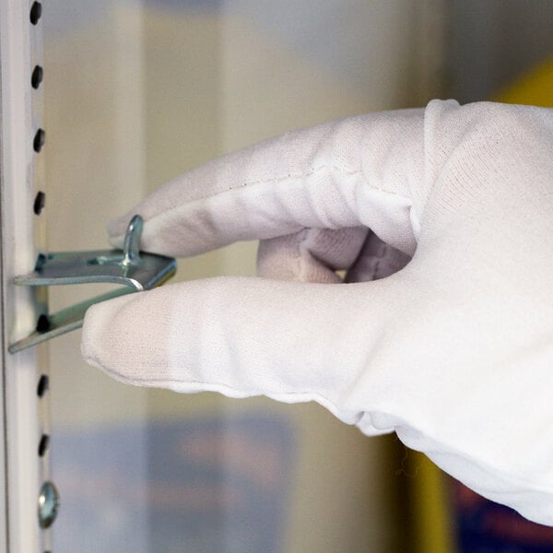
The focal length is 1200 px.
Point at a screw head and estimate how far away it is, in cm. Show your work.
Pixel: (48, 504)
Edges: (46, 527), (50, 482)
Size in pixels = √((50 - 46)² + (527 - 482)²) = 45 px
Real size ≈ 1.0 cm
Depth = focal length × real size / size in pixels = 1200 × 1.0 / 45 = 26.7 cm
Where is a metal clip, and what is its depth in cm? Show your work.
Pixel: (93, 272)
Edges: (8, 347), (170, 257)
Size in pixels = √((170 - 8)² + (347 - 257)²) = 185 px
Real size ≈ 4.0 cm
Depth = focal length × real size / size in pixels = 1200 × 4.0 / 185 = 25.9 cm
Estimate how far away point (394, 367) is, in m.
0.20
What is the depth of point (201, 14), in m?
0.35
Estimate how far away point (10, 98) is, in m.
0.25
